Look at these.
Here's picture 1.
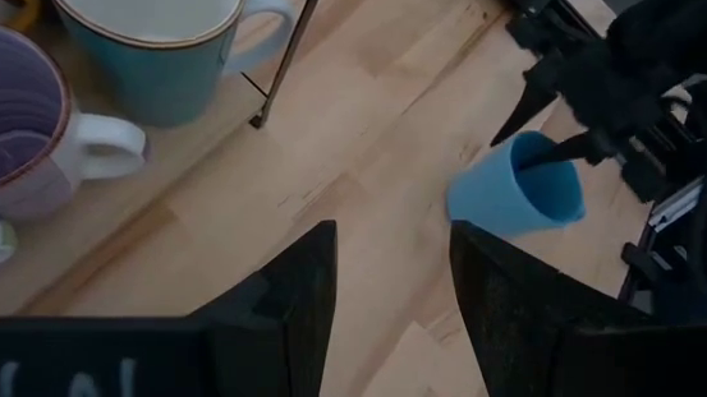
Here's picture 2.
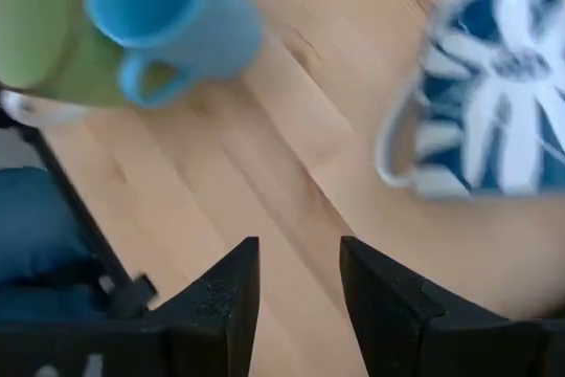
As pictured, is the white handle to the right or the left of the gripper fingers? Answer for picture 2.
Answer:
Left
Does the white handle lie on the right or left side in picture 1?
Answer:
Left
